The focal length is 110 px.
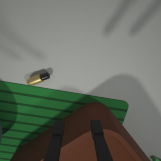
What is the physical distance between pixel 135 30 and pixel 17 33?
0.188 metres

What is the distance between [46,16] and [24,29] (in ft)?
0.130

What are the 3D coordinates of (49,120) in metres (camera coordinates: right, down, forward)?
(-0.064, 0.082, 0.227)

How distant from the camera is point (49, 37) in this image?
0.179 metres

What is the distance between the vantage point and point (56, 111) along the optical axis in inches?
8.71

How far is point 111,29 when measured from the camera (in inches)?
6.96

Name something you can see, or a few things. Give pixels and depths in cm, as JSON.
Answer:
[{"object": "plug", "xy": [38, 79], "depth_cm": 18.5}]

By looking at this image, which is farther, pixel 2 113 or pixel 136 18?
pixel 2 113

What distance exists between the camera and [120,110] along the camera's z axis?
0.727 feet

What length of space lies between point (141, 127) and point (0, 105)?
29.0cm

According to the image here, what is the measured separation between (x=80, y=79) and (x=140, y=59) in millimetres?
109

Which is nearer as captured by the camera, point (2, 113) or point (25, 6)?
point (25, 6)

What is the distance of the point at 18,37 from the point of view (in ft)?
0.585

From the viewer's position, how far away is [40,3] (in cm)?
16.5

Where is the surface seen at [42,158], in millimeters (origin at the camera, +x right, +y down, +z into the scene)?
(-57, 117, 165)

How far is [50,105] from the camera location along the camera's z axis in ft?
0.712

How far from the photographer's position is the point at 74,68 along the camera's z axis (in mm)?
195
